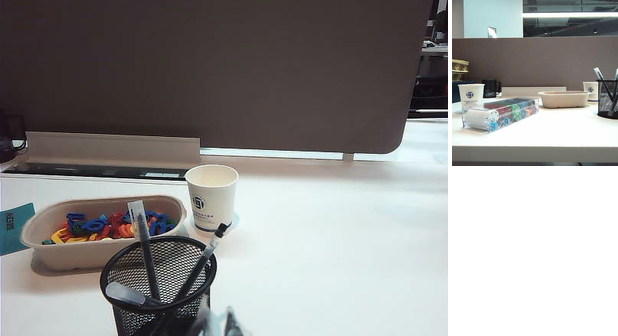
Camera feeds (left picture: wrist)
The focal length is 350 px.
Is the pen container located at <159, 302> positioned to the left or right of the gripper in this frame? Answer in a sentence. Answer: The pen container located at <159, 302> lies to the gripper's left.
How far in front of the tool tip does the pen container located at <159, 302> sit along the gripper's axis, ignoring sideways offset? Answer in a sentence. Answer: In the gripper's forward direction, the gap from the tips to the pen container located at <159, 302> measures 11.8 cm.
